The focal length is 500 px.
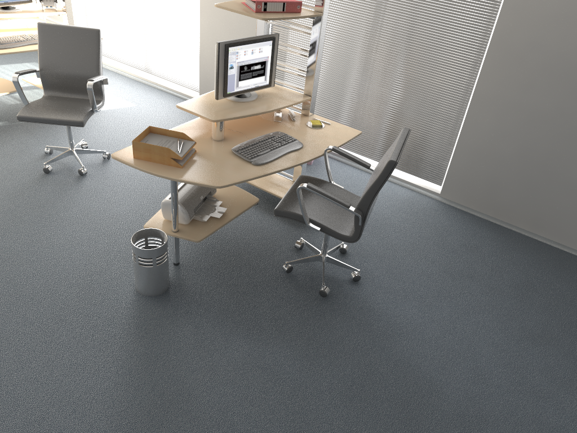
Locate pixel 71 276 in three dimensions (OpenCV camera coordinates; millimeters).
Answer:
(-1362, 377, 3142)

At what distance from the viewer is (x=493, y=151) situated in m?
3.95

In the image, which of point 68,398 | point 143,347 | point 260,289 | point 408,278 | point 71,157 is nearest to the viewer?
point 68,398

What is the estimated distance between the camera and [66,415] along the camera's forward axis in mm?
2380

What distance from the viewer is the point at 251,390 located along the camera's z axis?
8.52 ft

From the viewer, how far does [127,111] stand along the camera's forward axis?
520cm

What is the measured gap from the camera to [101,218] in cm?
366

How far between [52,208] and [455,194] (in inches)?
128

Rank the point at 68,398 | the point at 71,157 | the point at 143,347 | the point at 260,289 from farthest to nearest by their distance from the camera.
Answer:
the point at 71,157, the point at 260,289, the point at 143,347, the point at 68,398

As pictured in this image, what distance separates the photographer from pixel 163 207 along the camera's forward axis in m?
3.20

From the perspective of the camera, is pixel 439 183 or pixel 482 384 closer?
pixel 482 384

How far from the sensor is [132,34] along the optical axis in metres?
5.76

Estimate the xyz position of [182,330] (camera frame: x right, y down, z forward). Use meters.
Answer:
(-0.61, 0.66, 2.88)

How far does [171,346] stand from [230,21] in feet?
10.9

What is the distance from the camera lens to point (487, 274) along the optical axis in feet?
11.8

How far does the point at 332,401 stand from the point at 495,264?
1.81 meters

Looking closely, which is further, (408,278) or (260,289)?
(408,278)

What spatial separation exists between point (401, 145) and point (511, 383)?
1476 mm

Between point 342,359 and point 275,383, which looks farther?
point 342,359

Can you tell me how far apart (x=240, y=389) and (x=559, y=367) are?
1.88 meters

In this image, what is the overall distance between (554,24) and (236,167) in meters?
2.36

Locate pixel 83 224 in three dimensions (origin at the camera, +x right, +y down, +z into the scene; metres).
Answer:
(-1.47, 0.05, 3.59)

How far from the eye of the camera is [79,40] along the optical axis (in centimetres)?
396
